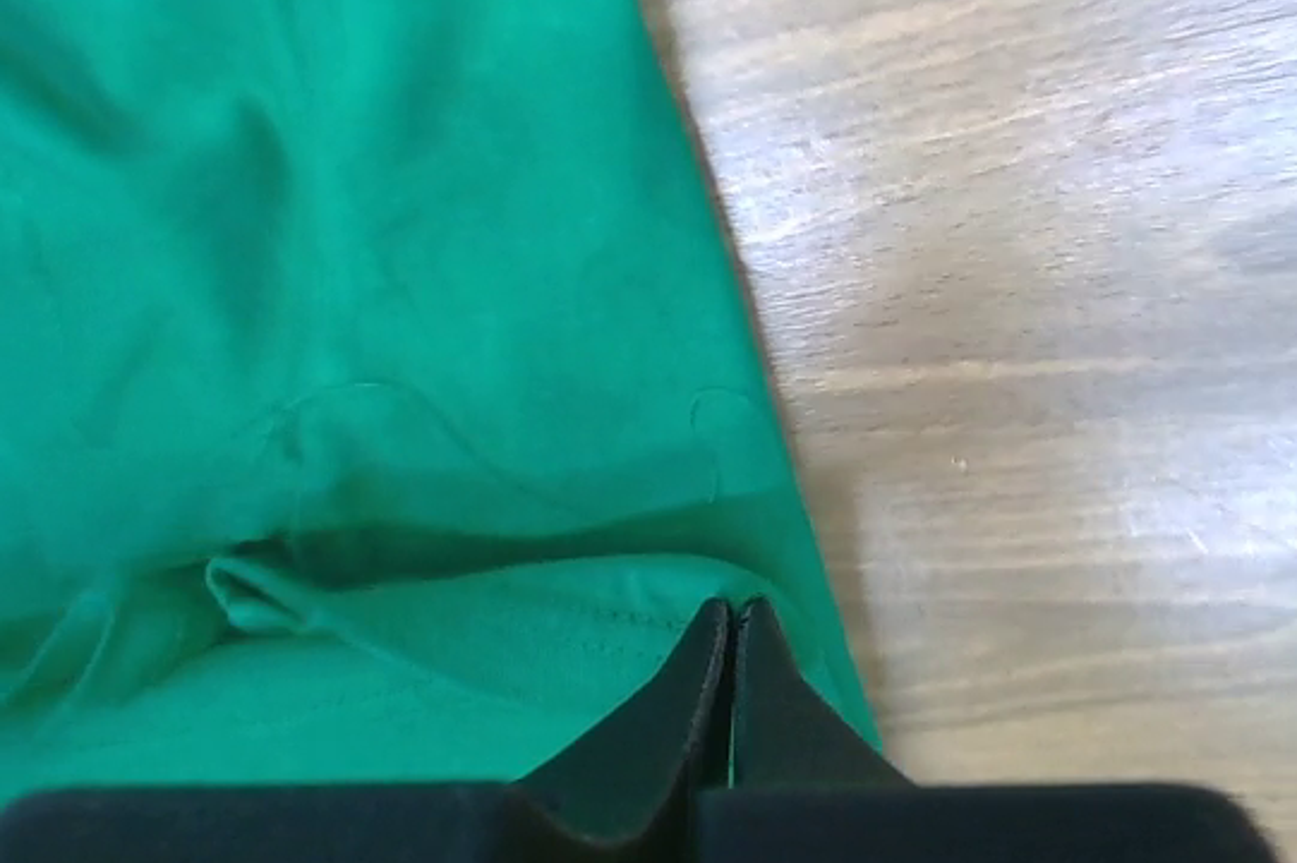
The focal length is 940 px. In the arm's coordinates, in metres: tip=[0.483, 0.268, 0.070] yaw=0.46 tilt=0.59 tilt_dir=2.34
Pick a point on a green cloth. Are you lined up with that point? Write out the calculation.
Green cloth: pixel (391, 442)
Where the gripper would land: (785, 530)
Gap right in the picture ≈ -0.081 m
Gap up in the picture ≈ 0.017 m
Picture right, in the arm's axes = (cos(yaw), sin(yaw)) = (cos(0.46), sin(0.46)) = (0.896, 0.444)
Picture up, in the arm's axes = (-sin(yaw), cos(yaw)) = (-0.444, 0.896)
Move = gap right × picture right + gap up × picture up = -0.081 × (0.896, 0.444) + 0.017 × (-0.444, 0.896) = (-0.080, -0.021) m
New position = tip + move = (0.483, 0.268) + (-0.080, -0.021) = (0.403, 0.247) m
Distance to move = √((-0.080)² + (-0.021)²) = 0.083 m
Lined up (within 0.02 m)? 0.083 ≥ 0.02, so no
